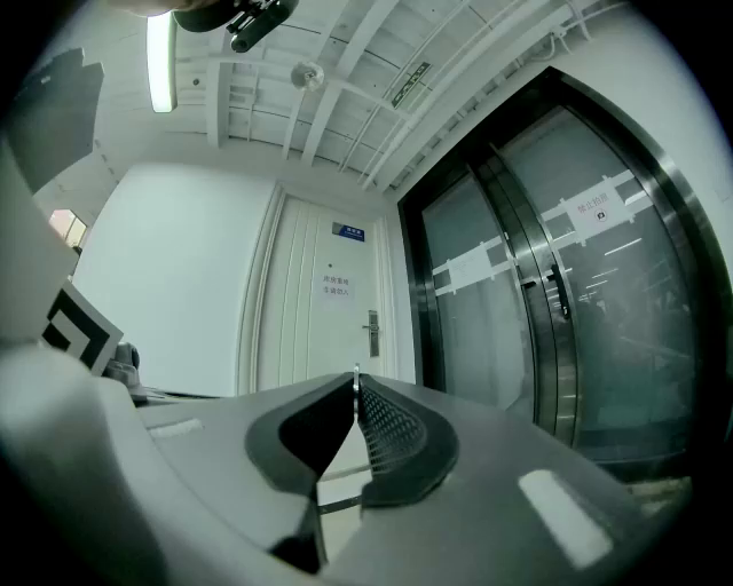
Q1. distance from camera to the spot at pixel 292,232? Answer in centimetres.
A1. 119.0 cm

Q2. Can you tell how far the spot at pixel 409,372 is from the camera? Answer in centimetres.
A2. 125.2 cm

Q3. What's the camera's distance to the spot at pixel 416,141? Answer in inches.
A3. 46.8 in

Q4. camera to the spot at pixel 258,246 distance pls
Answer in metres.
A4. 1.010 m

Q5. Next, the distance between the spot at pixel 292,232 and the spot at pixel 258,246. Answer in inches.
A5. 11.0 in

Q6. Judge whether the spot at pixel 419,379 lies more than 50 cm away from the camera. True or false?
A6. true

